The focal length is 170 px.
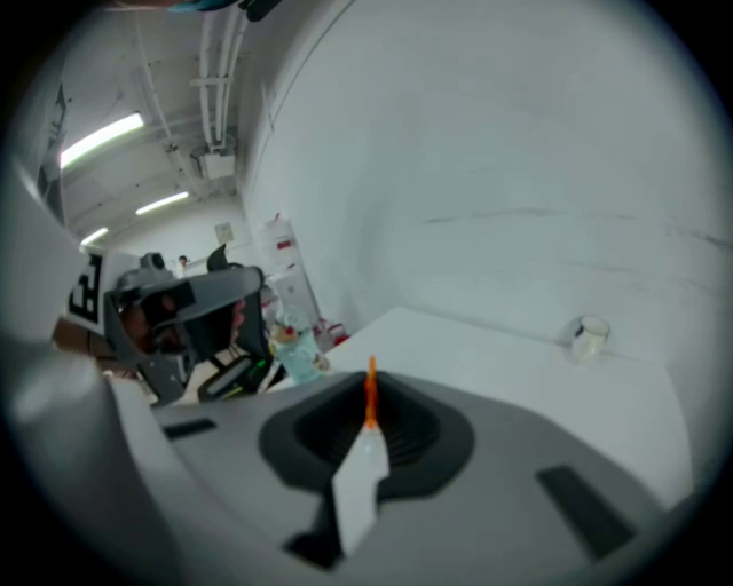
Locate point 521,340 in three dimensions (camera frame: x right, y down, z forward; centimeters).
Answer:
(38.6, 13.3, 34.6)

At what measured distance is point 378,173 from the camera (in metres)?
0.541

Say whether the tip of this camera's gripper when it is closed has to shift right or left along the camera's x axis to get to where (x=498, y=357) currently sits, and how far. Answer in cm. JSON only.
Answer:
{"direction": "right", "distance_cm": 30.8}

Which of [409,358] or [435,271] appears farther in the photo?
[435,271]

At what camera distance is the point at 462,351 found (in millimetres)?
386

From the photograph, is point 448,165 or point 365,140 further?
point 365,140

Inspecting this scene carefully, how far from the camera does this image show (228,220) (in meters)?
4.227

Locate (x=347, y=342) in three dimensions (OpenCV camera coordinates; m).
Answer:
(-0.071, 0.174, 0.534)

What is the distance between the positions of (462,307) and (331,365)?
16.67 inches

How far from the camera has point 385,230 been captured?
24.66 inches

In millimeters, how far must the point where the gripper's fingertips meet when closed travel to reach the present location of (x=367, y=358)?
369

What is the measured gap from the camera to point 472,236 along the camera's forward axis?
401 mm

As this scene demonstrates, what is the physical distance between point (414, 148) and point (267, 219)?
230.3 centimetres

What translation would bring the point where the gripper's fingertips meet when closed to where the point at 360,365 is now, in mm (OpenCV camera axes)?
(-18, 150, 322)

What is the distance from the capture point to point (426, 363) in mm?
387

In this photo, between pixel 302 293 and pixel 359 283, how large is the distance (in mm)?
819

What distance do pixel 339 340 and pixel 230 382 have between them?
683 millimetres

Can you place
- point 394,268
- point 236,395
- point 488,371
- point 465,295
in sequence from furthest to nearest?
point 236,395, point 394,268, point 465,295, point 488,371

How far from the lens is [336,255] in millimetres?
972

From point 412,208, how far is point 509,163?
294 millimetres

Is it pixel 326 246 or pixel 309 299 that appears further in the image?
pixel 309 299

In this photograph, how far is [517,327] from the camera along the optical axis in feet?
1.241

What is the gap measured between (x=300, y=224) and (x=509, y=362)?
4.614ft

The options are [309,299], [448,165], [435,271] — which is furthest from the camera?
[309,299]

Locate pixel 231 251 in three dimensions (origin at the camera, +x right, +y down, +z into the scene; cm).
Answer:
(-422.4, -113.5, 442.0)

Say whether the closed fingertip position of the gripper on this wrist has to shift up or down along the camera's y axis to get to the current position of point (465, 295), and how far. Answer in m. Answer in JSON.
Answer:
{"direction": "up", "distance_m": 0.030}

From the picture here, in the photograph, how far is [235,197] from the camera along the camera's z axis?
4242 mm
